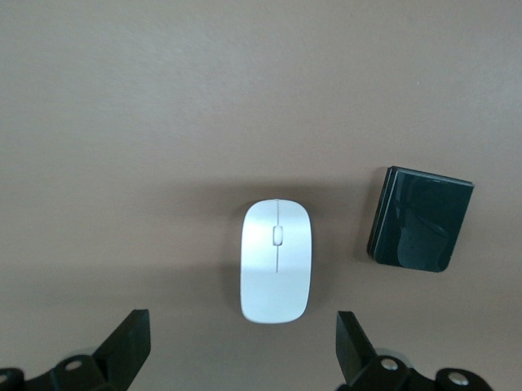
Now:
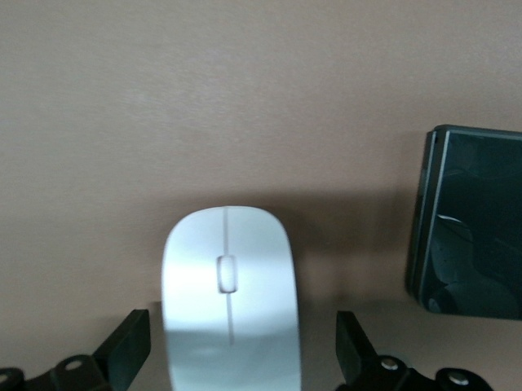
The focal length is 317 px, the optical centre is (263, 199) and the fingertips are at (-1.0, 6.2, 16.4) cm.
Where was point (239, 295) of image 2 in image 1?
[283, 247]
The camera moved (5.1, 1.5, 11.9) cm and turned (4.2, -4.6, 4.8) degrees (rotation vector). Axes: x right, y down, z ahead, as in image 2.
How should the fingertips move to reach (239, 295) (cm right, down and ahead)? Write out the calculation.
In image 1: (283, 247)
Lens distortion: small
Corrected for the turn = (283, 247) rotated by (-4.2, 4.6, -4.8) degrees = (314, 269)
Shift in x = 314 - 239 = 75 px
Pixels from centre = 314 - 263 = 51 px
Depth = (focal length * move right - pixels from centre * move ahead) / shift = (317 * 5.1 - 51 * 11.9) / 75 = (1616.7 - 606.9) / 75 = 1009.8 / 75 = 13.5 cm
Right of the camera = (x - centre x) * depth / focal length = (239 - 263) * 13.5 / 317 = -1.0 cm
Down from the camera = (y - centre y) * depth / focal length = (295 - 199) * 13.5 / 317 = 4.1 cm
From the fingertips = (right, down, depth) - fingertips = (-1.0, 4.1, 13.5) - (-1.0, 6.2, 16.4) = (0.0, -2.1, -2.9) cm
Between the fingers? no
